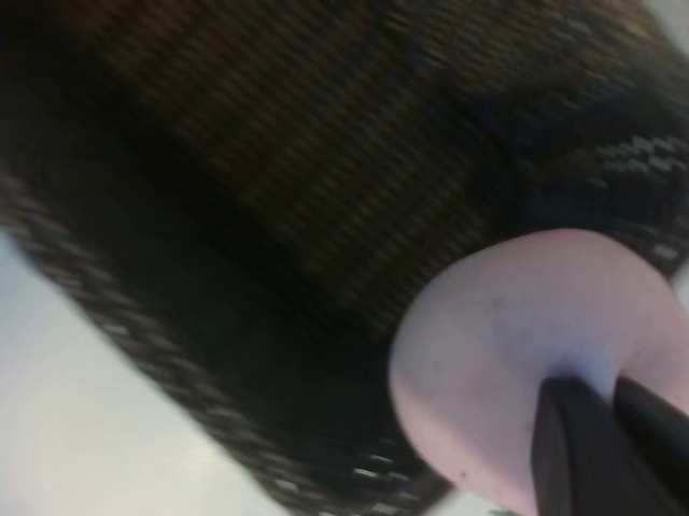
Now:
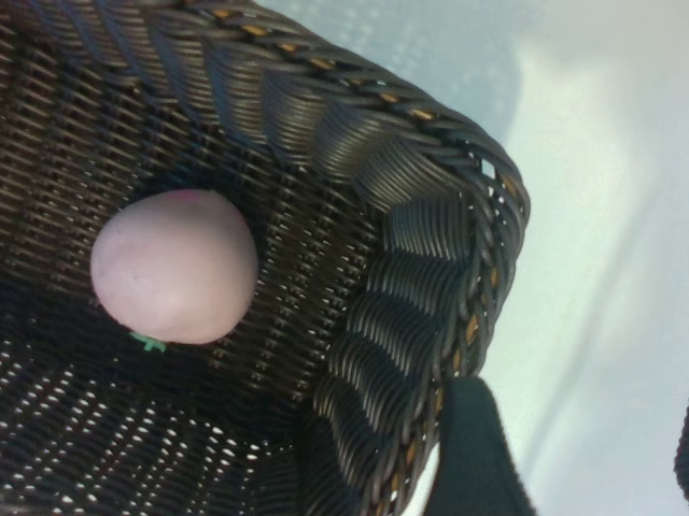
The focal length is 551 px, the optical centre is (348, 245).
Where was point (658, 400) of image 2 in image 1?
out of view
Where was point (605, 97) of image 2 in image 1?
out of view
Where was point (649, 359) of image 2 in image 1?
out of view
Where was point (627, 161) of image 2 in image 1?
out of view
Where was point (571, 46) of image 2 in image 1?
out of view
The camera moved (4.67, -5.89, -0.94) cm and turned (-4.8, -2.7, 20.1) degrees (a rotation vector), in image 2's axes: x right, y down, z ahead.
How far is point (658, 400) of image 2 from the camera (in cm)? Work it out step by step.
Same point in image 1: out of view, so can't triangulate
Depth by eye ≈ 26.9 cm
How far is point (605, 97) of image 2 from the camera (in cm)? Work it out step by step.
Same point in image 1: out of view, so can't triangulate
Depth by eye ≈ 26.3 cm
